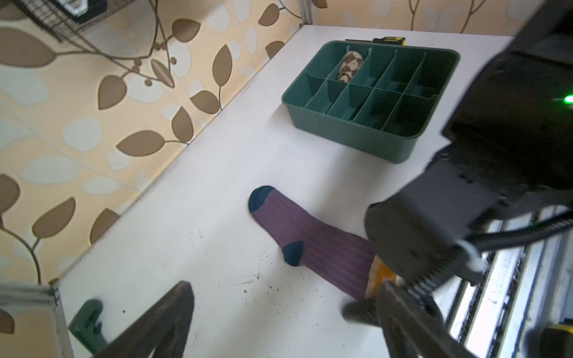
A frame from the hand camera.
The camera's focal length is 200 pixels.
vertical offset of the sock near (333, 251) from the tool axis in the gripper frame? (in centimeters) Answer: Shift 18 cm down.
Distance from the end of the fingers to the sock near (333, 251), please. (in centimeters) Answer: 28 cm away.
